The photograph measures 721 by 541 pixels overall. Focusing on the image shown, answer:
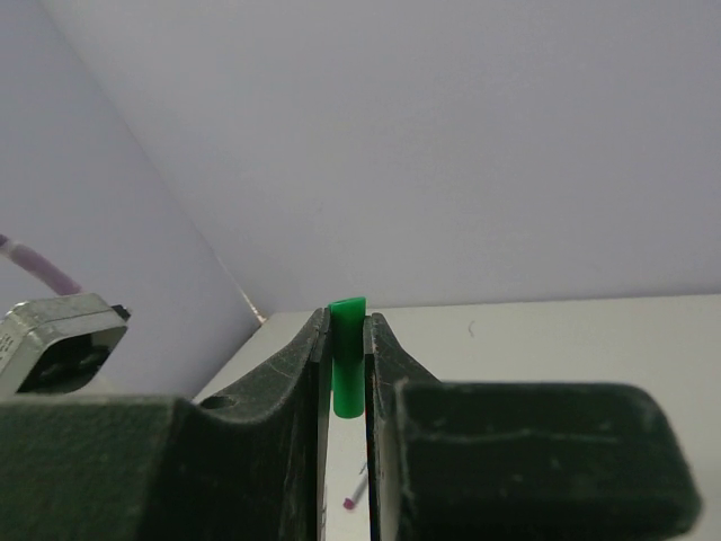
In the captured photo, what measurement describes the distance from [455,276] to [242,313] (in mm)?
526

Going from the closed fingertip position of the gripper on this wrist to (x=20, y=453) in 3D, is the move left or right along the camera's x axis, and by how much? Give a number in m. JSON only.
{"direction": "left", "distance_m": 0.022}

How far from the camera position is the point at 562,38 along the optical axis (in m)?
0.430

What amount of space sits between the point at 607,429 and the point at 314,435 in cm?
7.8

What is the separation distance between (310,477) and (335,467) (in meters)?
0.484

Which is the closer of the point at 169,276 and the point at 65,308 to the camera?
the point at 65,308

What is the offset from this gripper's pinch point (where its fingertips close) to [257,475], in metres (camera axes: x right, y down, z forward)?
(-0.011, 0.009, -0.094)

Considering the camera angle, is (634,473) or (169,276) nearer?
(634,473)

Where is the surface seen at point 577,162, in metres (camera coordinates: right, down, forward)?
(0.234, -0.117, 0.494)

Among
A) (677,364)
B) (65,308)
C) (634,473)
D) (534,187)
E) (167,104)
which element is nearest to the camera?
(634,473)

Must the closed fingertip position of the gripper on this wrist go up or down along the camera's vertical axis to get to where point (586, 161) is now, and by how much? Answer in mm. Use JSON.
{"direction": "up", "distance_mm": 134}

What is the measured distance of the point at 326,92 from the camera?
586 mm

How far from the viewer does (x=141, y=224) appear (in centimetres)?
81.8

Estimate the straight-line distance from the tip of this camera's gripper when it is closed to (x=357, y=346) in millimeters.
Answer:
10

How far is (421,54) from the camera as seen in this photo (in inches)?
19.71

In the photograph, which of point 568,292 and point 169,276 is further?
point 169,276

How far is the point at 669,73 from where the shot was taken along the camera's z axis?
408mm

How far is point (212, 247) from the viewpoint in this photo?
36.51 inches

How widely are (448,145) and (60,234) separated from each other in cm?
63.0

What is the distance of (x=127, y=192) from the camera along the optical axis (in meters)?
0.803

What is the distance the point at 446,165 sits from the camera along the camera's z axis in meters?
0.570

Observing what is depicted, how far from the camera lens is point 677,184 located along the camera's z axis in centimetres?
46.0

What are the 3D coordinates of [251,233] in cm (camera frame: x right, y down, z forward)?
(-22.2, -6.3, 84.0)

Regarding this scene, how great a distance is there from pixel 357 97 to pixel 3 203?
55.3 centimetres

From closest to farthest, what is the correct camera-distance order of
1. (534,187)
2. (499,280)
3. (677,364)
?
(677,364)
(534,187)
(499,280)

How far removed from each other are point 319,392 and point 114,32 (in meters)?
0.807

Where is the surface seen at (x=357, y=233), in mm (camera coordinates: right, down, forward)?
(-18, -54, 716)
